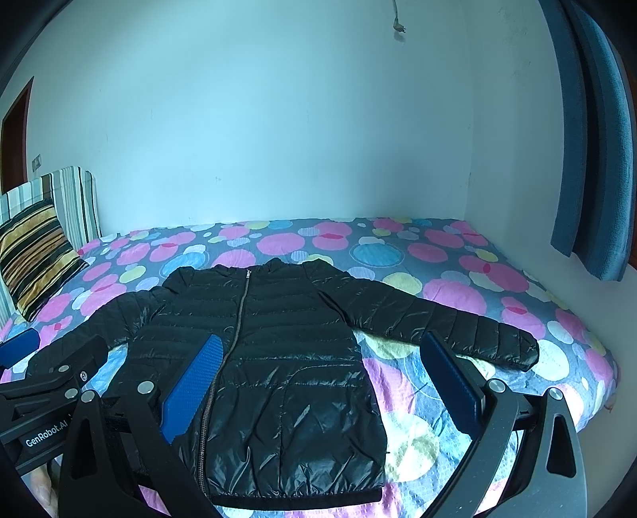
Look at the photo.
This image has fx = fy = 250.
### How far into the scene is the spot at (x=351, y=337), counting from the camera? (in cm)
39.0 centimeters

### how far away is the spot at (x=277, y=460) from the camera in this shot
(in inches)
7.5 inches

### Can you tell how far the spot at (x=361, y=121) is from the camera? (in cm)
82.7 centimeters

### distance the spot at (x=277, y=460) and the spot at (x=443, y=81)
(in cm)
127.5 centimeters

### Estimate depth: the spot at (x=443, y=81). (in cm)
73.8 centimeters

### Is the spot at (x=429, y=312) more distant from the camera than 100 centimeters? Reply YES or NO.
NO

